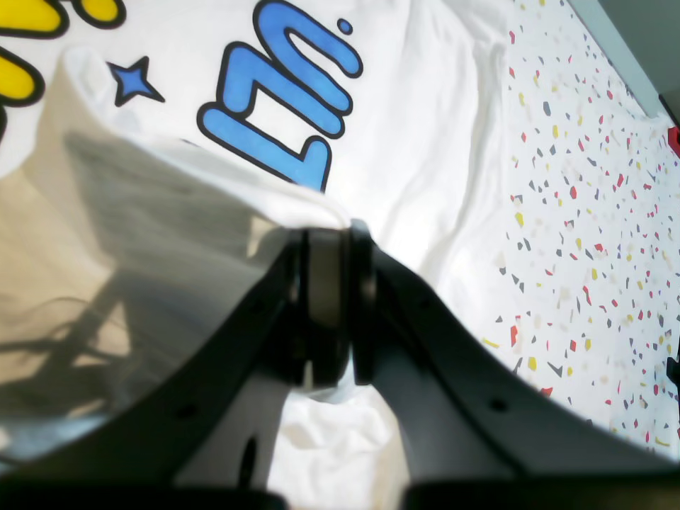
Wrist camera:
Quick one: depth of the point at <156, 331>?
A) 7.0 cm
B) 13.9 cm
B
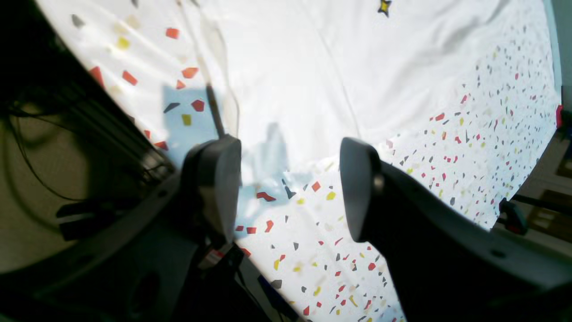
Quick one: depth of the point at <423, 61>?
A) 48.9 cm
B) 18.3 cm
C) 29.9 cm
C
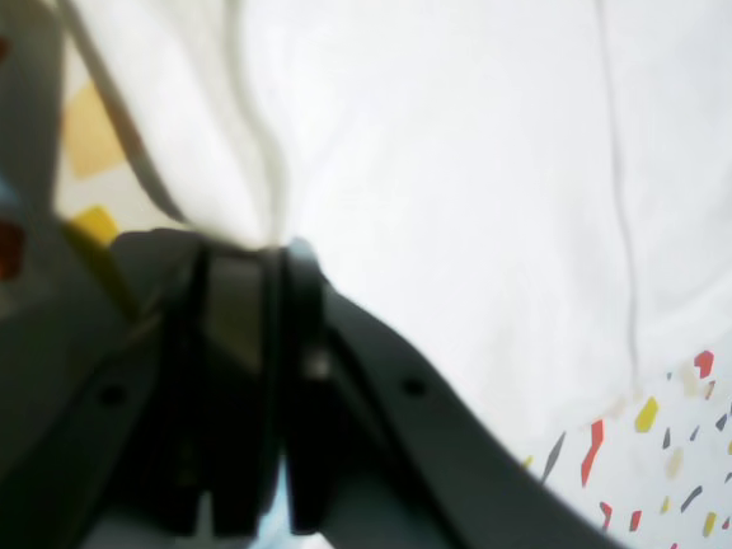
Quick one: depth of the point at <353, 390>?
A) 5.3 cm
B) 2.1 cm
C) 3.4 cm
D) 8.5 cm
D
